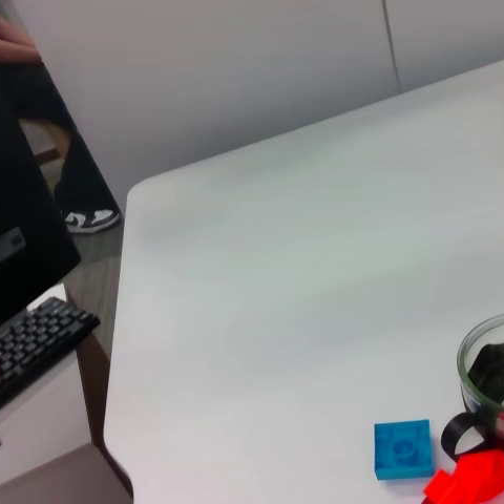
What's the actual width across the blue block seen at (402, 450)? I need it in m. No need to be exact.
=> 0.03 m
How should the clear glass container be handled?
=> Grip it gently and keep it steady, since glass can crack or tip over.
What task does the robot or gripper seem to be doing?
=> Handling small objects on a table
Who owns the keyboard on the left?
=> I can't tell from the photo who owns the keyboard.
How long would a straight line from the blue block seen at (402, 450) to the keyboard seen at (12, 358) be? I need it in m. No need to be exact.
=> 0.64 m
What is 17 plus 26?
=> 17 plus 26 is 43.
